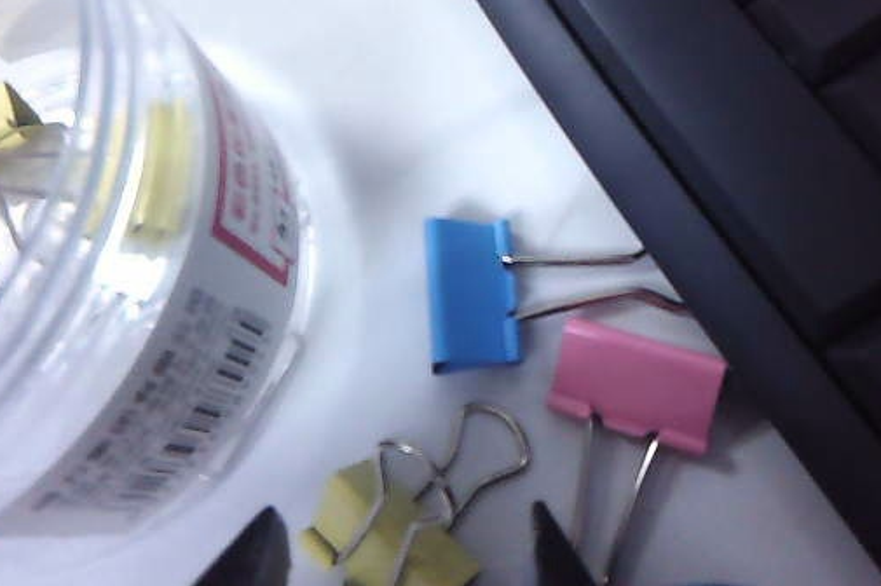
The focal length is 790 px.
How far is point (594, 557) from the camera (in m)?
0.124
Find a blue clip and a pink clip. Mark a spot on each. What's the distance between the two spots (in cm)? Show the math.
Blue clip: pixel (471, 283), depth ≈ 13.5 cm
Pink clip: pixel (649, 388), depth ≈ 12.4 cm
Gap in the image plane ≈ 3.2 cm
Depth gap = 13.5 - 12.4 = 1.1 cm
Total distance = √(gap in the image plane² + depth gap²) = √(3.2² + 1.1²) = 3.4 cm
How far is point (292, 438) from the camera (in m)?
0.138
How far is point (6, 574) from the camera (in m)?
0.136
